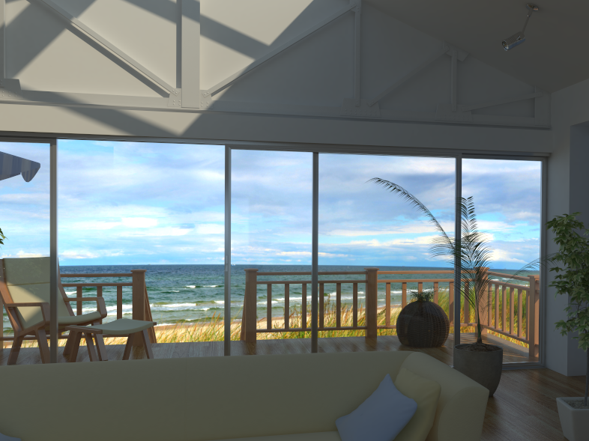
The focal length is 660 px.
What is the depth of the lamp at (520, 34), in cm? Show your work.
Edges: (536, 5), (506, 50)
True size ~ 39.0 cm
Size in pixels = sqrt((536 - 506)**2 + (50 - 5)**2) = 54 px
Depth = focal length * true size / size in pixels = 660 * 39.0 / 54 = 476.7 cm
